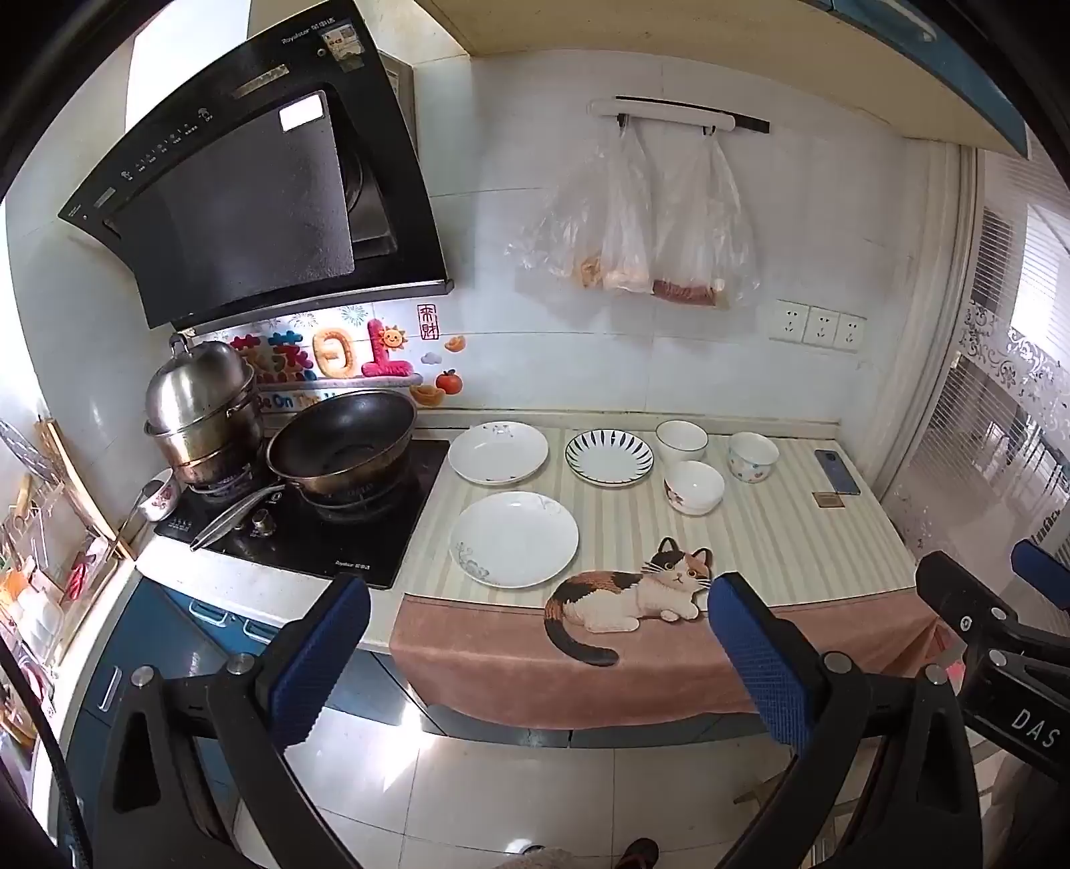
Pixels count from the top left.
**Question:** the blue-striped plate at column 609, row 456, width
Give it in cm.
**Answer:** approximately 17.5 cm

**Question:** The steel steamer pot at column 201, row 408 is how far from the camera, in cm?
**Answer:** approximately 58.4 cm

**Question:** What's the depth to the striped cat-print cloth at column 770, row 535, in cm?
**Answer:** approximately 62.3 cm

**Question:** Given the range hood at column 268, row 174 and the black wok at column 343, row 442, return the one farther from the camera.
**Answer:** the black wok

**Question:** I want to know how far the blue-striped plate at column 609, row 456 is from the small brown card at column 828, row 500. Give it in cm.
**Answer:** approximately 47.5 cm

